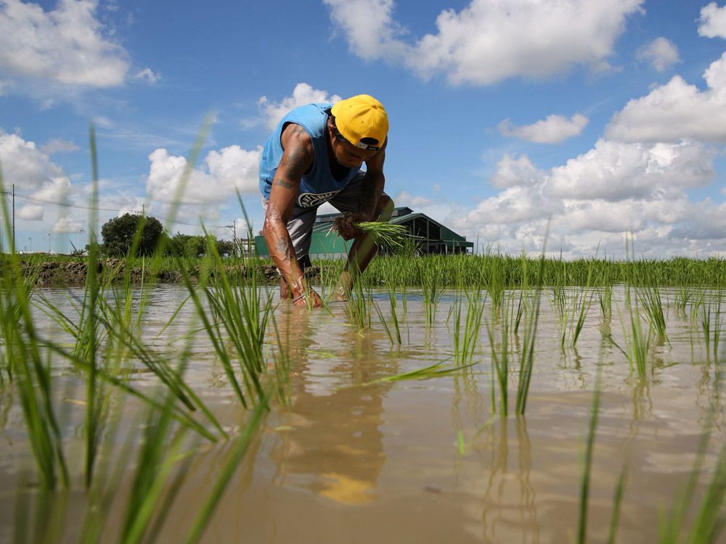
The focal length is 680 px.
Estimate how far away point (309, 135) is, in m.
2.38
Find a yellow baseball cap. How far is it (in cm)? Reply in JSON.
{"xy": [361, 121], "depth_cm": 226.2}
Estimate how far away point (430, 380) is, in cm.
127.6
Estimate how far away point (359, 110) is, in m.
2.26
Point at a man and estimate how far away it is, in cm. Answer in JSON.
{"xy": [319, 178], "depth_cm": 257.1}
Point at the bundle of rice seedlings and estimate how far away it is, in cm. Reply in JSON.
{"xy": [379, 232], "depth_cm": 246.9}
